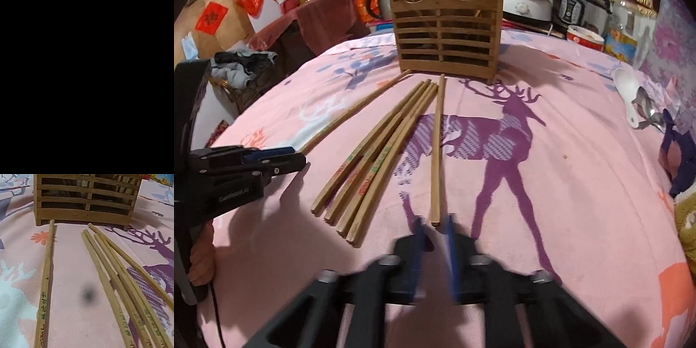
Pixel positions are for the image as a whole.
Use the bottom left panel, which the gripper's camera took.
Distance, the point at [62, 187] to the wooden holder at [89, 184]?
0.036 metres
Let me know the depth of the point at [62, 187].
0.244 metres
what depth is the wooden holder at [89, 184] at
0.251 metres
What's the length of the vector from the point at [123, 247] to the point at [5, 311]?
0.172 metres
